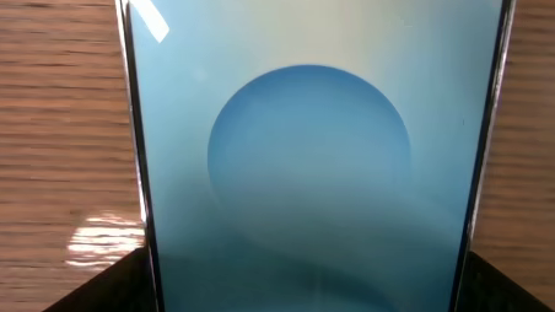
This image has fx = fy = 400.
Need depth of the surface at (x=95, y=238) from the camera. In cm, please. No need to be exact. Leave out the unit.
10
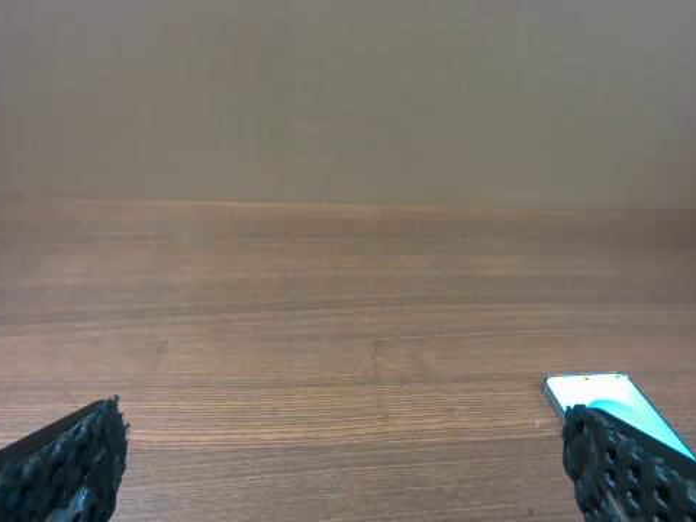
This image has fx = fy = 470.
Need depth of the surface at (x=18, y=251) from the camera. In cm, please. No need to be exact. Leave out the unit.
48
